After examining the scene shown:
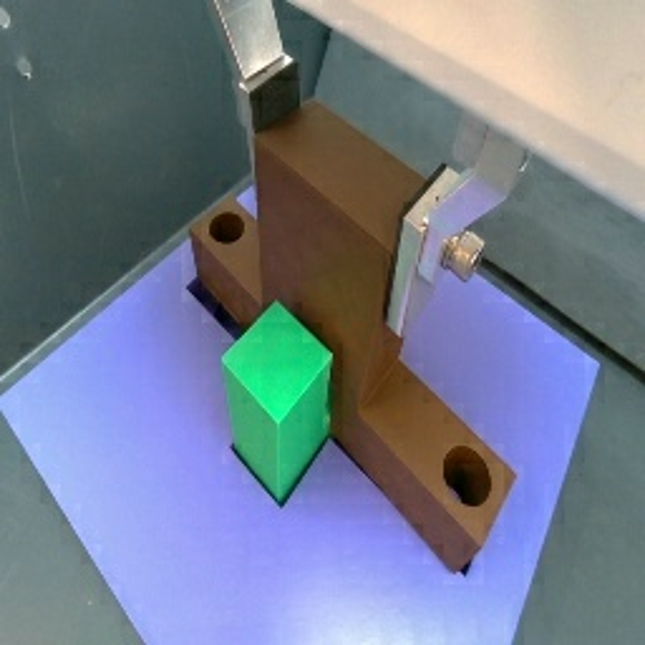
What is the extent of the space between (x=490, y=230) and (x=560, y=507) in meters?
0.169

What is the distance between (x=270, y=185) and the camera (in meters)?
0.140

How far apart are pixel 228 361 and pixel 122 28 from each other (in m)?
0.211

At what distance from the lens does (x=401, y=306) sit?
121mm

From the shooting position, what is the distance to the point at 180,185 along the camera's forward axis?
319 mm

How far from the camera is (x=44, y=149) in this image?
0.781 feet

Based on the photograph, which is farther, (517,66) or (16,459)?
(16,459)

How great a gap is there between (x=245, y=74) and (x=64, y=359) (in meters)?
0.148

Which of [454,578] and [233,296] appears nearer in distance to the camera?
[454,578]

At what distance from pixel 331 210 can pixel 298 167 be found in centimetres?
1.7

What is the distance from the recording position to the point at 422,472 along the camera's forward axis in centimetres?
15.7

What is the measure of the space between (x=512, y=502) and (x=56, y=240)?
29.3 cm

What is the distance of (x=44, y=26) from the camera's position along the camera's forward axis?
223mm

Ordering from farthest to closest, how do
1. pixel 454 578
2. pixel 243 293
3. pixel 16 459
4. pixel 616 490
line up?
pixel 616 490 > pixel 16 459 > pixel 243 293 > pixel 454 578

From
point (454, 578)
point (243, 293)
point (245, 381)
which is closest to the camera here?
point (245, 381)

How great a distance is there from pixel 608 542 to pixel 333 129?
0.801 feet

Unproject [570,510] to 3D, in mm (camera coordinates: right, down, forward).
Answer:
(158, 87, 240)

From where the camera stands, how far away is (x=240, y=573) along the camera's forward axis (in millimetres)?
160

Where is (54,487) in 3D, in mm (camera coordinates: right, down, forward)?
(-114, 54, 170)

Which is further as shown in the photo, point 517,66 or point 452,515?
point 452,515

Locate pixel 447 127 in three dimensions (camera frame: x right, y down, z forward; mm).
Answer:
(115, -127, 341)

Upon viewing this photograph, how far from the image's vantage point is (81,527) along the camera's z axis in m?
0.163

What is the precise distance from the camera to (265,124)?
0.455ft
